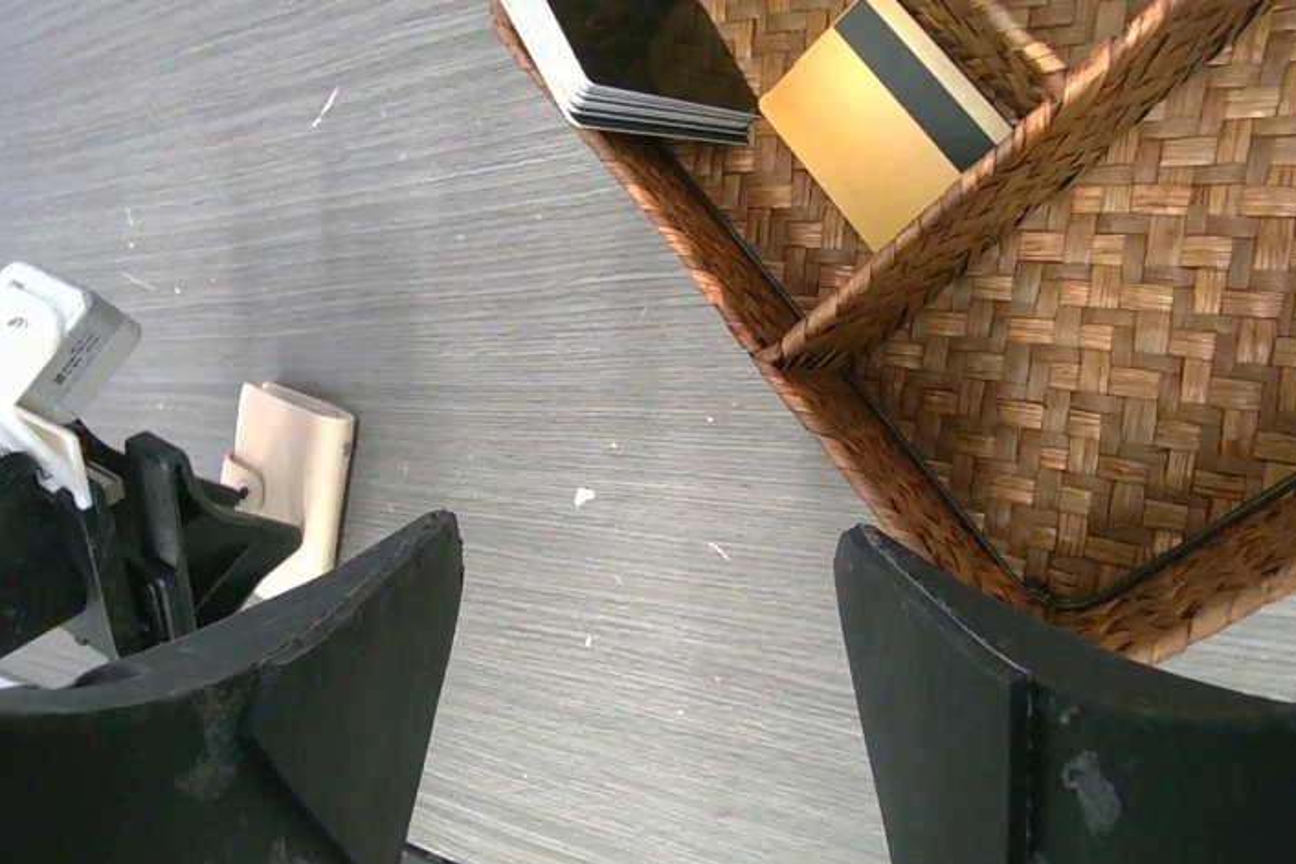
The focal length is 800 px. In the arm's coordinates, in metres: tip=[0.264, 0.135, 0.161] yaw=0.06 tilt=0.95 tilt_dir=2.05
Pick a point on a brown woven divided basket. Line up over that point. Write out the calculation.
Brown woven divided basket: at (691, 228)
Going straight down, the gripper lands at: (868, 476)
Gap right in the picture ≈ -0.037 m
Gap up in the picture ≈ 0.078 m
Picture right, in the arm's axes = (cos(yaw), sin(yaw)) = (cos(0.06), sin(0.06)) = (0.998, 0.060)
Picture up, in the arm's axes = (-sin(yaw), cos(yaw)) = (-0.060, 0.998)
Move = gap right × picture right + gap up × picture up = -0.037 × (0.998, 0.060) + 0.078 × (-0.060, 0.998) = (-0.042, 0.076) m
Target = tip + move = (0.264, 0.135) + (-0.042, 0.076) = (0.222, 0.211) m
Distance to move = √((-0.042)² + 0.076²) = 0.087 m
Already lined up (within 0.02 m)? 0.087 ≥ 0.02, so no
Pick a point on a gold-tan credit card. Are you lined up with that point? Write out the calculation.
Gold-tan credit card: at (882, 120)
Going straight down, the gripper lands at: (868, 476)
Gap right in the picture ≈ 0.007 m
Gap up in the picture ≈ 0.118 m
Picture right, in the arm's axes = (cos(yaw), sin(yaw)) = (cos(0.06), sin(0.06)) = (0.998, 0.060)
Picture up, in the arm's axes = (-sin(yaw), cos(yaw)) = (-0.060, 0.998)
Move = gap right × picture right + gap up × picture up = 0.007 × (0.998, 0.060) + 0.118 × (-0.060, 0.998) = (0.000, 0.118) m
Target = tip + move = (0.264, 0.135) + (0.000, 0.118) = (0.264, 0.253) m
Distance to move = √(0.000² + 0.118²) = 0.118 m
Lined up (within 0.02 m)? 0.118 ≥ 0.02, so no
